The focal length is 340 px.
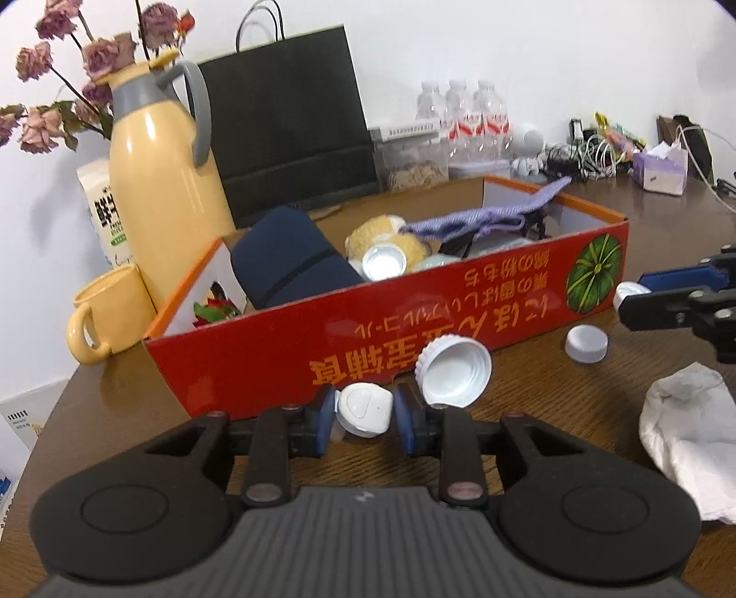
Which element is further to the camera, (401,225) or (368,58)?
(368,58)

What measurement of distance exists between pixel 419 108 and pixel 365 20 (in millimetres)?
209

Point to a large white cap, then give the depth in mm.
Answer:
(453, 372), 180 mm

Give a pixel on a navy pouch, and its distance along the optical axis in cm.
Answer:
[294, 257], 22.9 cm

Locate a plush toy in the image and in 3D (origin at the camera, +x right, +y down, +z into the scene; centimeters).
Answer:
(391, 239), at (1.8, -5.2, 25.7)

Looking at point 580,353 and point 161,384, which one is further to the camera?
point 161,384

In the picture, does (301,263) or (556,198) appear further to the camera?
(556,198)

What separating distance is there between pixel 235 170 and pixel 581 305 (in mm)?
472

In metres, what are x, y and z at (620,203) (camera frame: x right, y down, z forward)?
(0.426, -0.175, 0.443)

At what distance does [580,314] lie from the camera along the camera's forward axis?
0.216 meters

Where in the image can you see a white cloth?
(690, 437)

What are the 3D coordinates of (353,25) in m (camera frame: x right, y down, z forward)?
(-0.024, -0.521, 0.476)

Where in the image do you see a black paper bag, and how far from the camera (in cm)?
[285, 133], 45.2 cm

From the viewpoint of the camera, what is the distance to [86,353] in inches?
10.60

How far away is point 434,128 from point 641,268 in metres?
0.346

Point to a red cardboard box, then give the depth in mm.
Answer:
(276, 340), 175 mm

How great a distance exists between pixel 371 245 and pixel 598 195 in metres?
0.497

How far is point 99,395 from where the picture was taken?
25.5cm

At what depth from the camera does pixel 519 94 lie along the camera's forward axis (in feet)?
1.986

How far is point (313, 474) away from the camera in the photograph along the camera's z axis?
0.161m

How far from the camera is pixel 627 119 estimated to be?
2.260 ft

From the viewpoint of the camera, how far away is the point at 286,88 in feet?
1.385

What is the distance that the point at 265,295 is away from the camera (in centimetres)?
22.4
